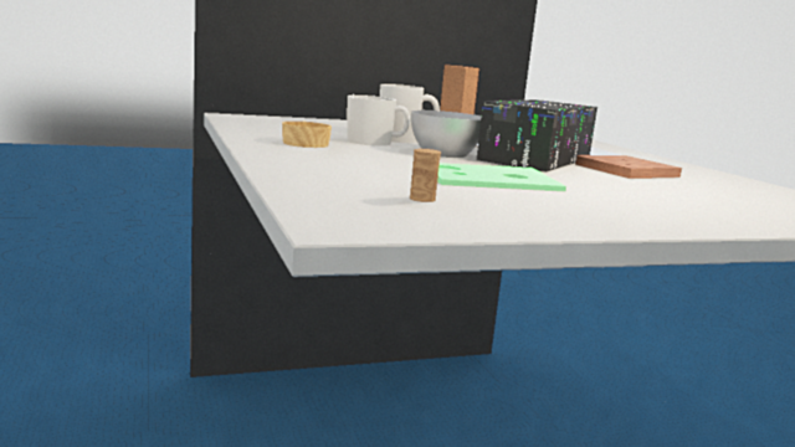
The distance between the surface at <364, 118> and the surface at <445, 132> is 6.5 inches.
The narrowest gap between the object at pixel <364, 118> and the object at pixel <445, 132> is 0.8 inches.
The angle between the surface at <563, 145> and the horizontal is 90°.
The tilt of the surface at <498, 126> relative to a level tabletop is 90°.
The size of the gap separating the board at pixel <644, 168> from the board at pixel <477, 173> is 6.1 inches.
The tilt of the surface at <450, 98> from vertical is 0°.
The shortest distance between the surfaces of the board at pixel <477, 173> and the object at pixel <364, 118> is 8.3 inches.
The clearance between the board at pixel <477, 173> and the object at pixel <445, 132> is 3.9 inches.
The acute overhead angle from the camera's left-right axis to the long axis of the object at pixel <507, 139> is 59°.
